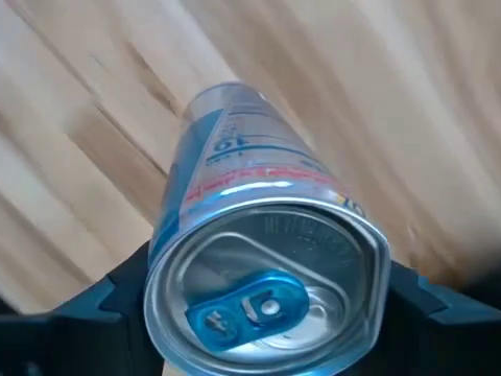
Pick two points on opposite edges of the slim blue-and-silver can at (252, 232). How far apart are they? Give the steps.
Actual size ≈ 4.8 cm
Endpoints: (159, 222), (388, 247)
Size in the image = √((388 - 159)² + (247 - 222)²) = 230 px
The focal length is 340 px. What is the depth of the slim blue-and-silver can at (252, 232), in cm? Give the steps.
Depth = focal length · actual size / size in the image = 340 · 4.8 / 230 = 7.1 cm
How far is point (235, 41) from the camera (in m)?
0.233
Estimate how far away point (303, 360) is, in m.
0.080
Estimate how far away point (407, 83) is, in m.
0.228
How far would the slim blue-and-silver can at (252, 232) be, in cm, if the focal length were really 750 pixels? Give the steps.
Depth = focal length · actual size / size in the image = 750 · 4.8 / 230 = 15.7 cm
